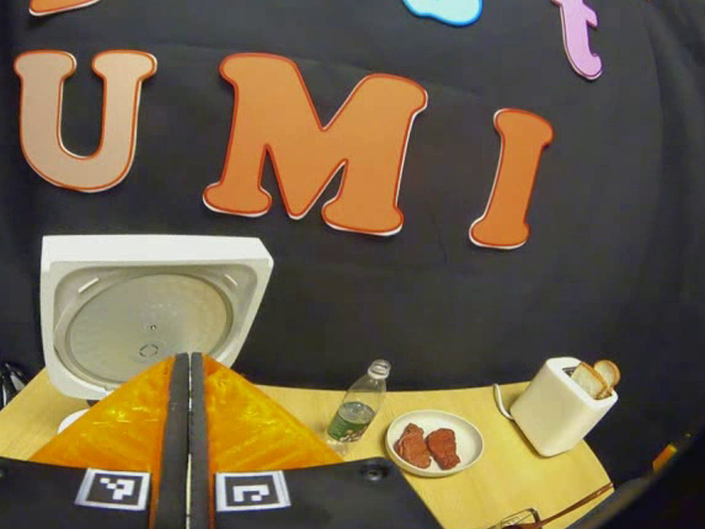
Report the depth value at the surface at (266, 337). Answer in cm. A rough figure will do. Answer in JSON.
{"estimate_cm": 77}
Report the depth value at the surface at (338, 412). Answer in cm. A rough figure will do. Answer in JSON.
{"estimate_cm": 58}
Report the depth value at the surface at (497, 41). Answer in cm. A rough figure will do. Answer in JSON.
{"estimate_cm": 64}
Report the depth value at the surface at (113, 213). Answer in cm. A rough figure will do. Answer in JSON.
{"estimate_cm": 63}
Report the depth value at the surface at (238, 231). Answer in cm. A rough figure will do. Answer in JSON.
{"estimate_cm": 67}
